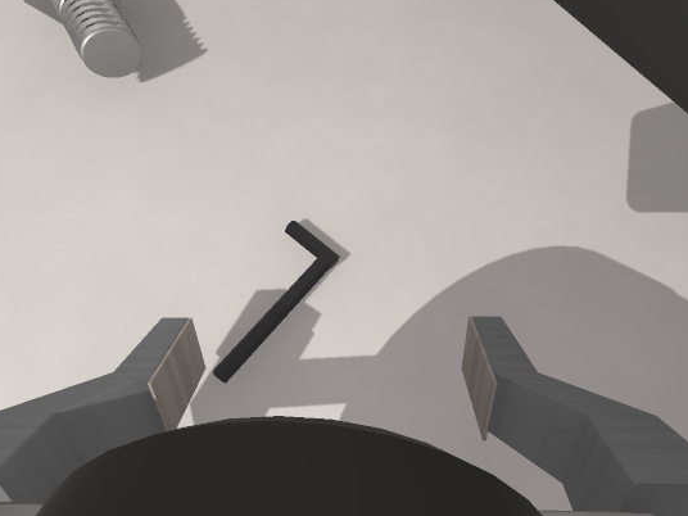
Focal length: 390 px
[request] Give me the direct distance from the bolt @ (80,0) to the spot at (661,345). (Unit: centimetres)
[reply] about 22.6 cm
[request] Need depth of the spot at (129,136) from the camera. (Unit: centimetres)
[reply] about 14.4 cm
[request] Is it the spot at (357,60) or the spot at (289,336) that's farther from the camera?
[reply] the spot at (357,60)
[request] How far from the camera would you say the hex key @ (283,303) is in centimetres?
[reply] about 12.1 cm
